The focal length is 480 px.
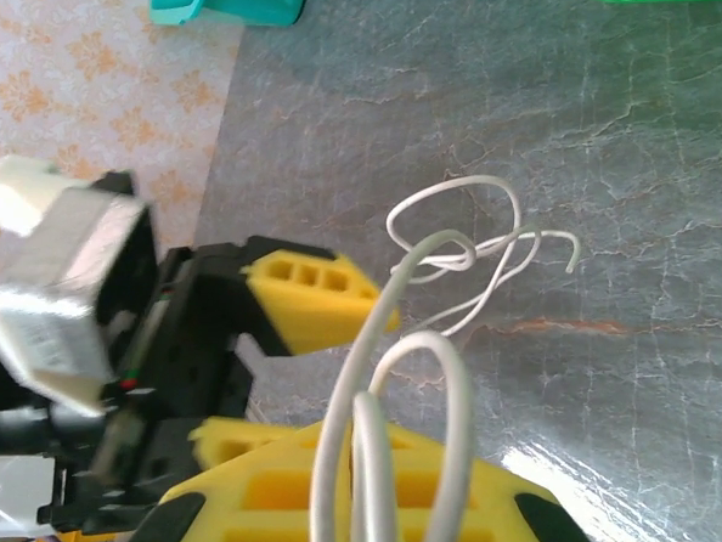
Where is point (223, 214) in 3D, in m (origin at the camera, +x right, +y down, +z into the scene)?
(-0.167, -0.069, 0.574)

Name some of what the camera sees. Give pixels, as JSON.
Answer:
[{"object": "white cable", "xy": [451, 248]}]

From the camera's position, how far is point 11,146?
1.812 ft

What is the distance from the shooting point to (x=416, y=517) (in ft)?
0.20

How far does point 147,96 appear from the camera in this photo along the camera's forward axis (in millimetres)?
616

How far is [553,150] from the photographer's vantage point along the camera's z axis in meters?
0.23

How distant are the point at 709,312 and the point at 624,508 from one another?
82mm

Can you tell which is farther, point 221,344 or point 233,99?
point 233,99

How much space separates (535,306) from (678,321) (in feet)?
0.20

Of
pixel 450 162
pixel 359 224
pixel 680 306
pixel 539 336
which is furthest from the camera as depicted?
pixel 359 224

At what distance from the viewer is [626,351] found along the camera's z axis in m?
0.19

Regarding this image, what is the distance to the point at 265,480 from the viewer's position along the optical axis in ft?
0.23

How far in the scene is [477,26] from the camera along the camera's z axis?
0.28m

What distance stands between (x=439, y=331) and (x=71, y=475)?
12.18 inches

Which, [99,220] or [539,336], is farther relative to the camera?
[539,336]

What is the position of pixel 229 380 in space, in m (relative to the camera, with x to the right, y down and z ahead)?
(-0.057, 0.047, 0.206)

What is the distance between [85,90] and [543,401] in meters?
0.62

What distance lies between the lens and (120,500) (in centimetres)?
15.8
